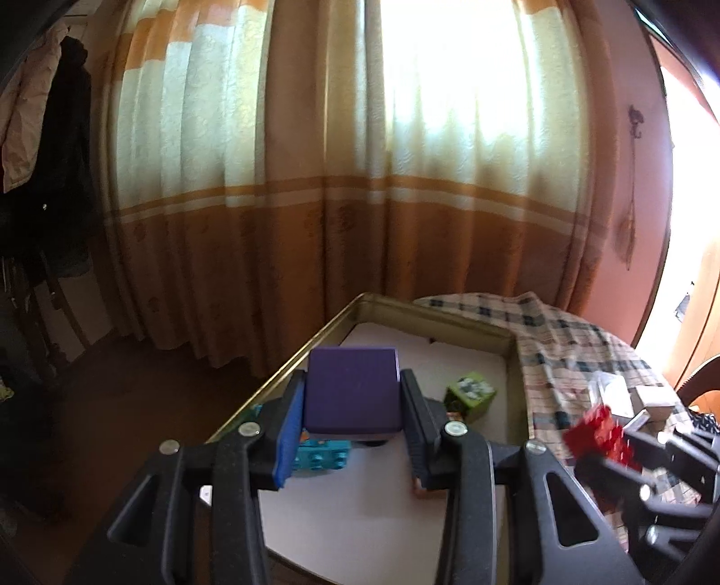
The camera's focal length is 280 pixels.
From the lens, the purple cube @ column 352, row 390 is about 0.105 m away.
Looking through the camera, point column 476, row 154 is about 0.537 m away.
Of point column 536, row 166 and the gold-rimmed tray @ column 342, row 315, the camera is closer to the gold-rimmed tray @ column 342, row 315.
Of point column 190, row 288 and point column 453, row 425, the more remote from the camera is point column 190, row 288.
